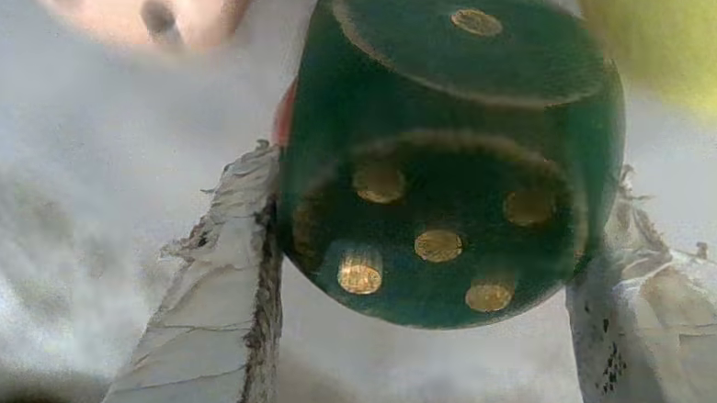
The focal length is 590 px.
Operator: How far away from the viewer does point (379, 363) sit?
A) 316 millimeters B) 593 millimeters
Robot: A) 316 millimeters
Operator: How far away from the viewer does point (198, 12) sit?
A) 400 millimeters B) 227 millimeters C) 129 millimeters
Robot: C) 129 millimeters
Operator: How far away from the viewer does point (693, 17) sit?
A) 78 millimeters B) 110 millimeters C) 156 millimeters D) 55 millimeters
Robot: B) 110 millimeters
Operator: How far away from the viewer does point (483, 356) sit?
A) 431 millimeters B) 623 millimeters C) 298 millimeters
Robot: C) 298 millimeters
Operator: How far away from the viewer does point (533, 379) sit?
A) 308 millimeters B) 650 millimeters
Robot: A) 308 millimeters
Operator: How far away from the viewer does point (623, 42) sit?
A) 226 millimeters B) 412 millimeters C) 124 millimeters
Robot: C) 124 millimeters
